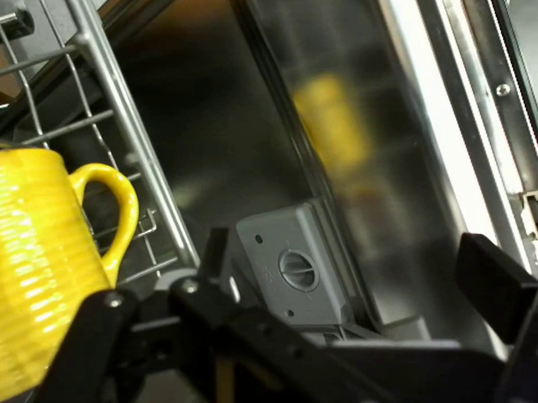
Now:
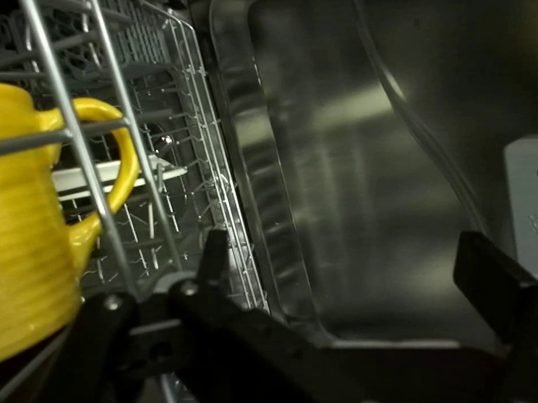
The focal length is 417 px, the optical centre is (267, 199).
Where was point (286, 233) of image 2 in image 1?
hidden
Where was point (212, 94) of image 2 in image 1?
hidden
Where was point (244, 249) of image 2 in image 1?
hidden
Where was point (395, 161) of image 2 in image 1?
hidden
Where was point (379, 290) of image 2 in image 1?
hidden
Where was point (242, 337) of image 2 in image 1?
on the gripper
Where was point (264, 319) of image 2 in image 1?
on the gripper
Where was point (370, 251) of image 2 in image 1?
hidden
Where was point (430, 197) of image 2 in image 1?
hidden
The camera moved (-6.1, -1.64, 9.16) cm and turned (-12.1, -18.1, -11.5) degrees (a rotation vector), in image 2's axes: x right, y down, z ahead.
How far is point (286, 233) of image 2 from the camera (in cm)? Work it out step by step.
Match in image 1: hidden, so can't triangulate
Estimated depth ≈ 65.5 cm
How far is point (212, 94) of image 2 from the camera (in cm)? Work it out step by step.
Match in image 1: hidden, so can't triangulate
Estimated depth ≈ 60.8 cm
